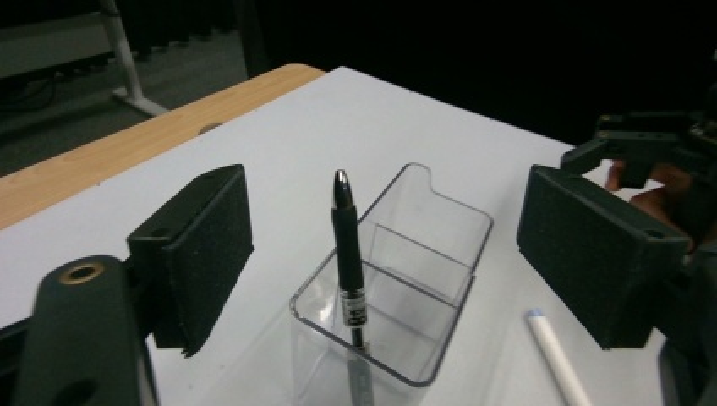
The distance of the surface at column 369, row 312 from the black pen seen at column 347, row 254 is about 11.7 centimetres.
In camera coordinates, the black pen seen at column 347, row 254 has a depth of 16.3 centimetres.
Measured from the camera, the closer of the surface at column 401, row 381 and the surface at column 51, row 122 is the surface at column 401, row 381.
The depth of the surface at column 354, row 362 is 13.9 centimetres.
